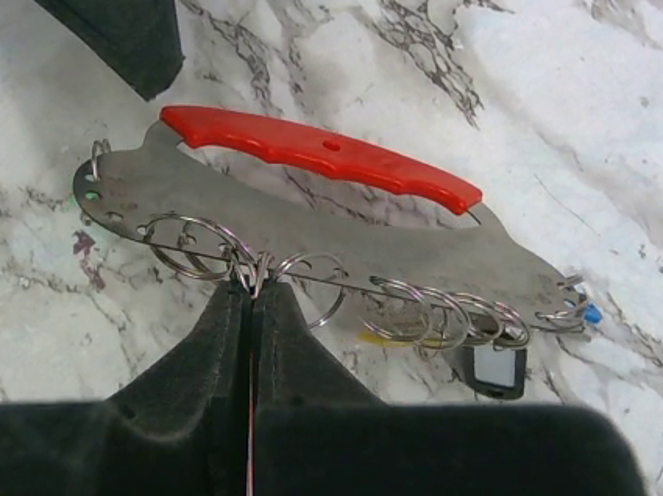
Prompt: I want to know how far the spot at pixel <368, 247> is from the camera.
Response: 16.8 cm

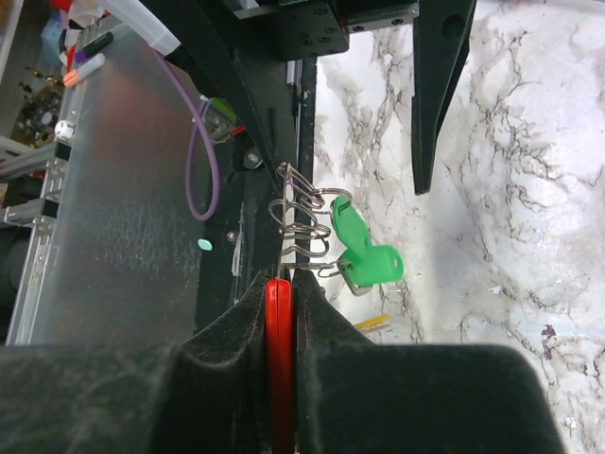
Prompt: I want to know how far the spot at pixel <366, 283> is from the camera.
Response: 20.6 cm

